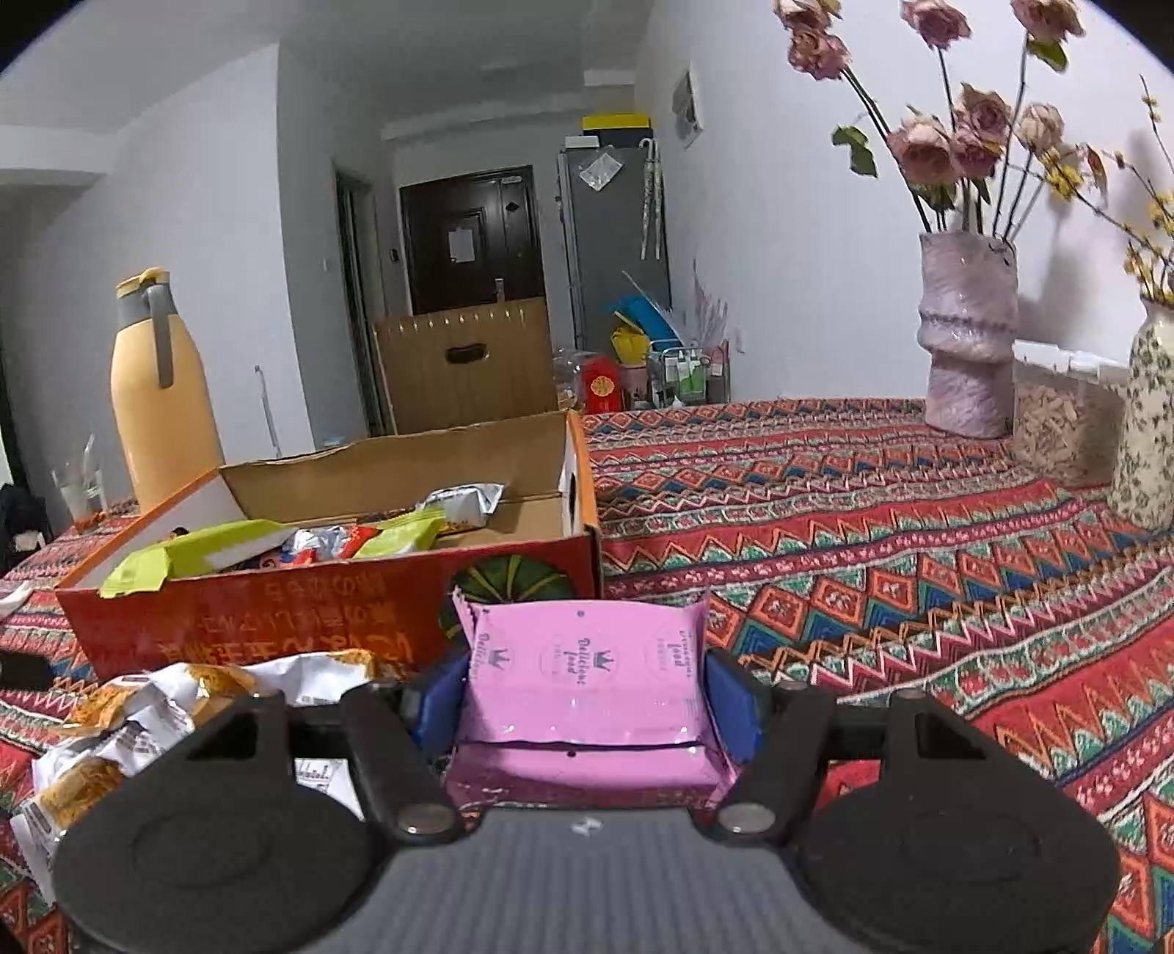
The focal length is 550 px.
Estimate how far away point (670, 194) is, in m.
2.447
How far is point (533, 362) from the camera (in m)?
1.197
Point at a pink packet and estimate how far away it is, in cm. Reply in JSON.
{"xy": [593, 671], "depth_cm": 12.4}
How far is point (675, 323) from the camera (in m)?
2.790
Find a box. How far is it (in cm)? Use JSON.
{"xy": [540, 544], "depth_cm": 21.0}
